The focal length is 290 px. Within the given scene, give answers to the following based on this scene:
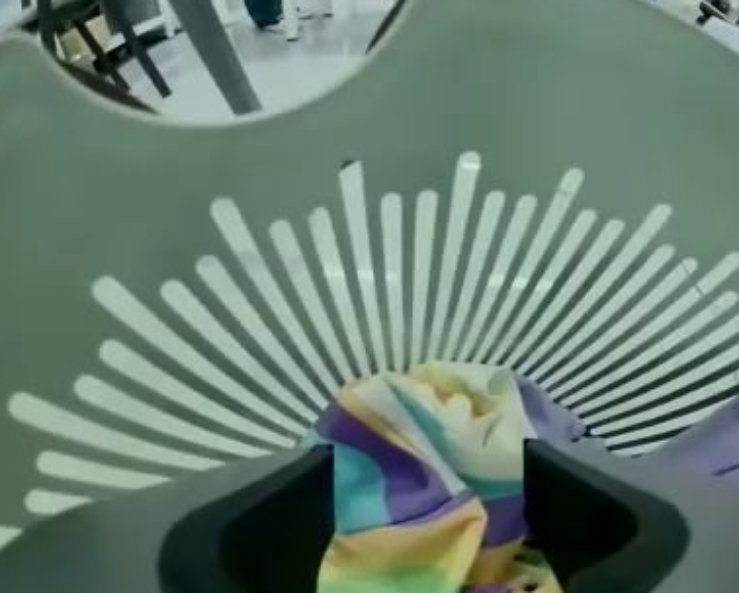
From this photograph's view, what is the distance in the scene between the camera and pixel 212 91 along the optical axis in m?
0.766

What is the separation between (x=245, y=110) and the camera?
9.27 inches

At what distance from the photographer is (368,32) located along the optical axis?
1104mm

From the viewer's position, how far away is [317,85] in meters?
0.724

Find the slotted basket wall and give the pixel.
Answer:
[391, 214]

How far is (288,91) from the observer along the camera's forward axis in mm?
708

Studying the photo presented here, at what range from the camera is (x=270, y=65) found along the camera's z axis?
0.856 meters

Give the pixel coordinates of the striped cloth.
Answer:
[419,586]
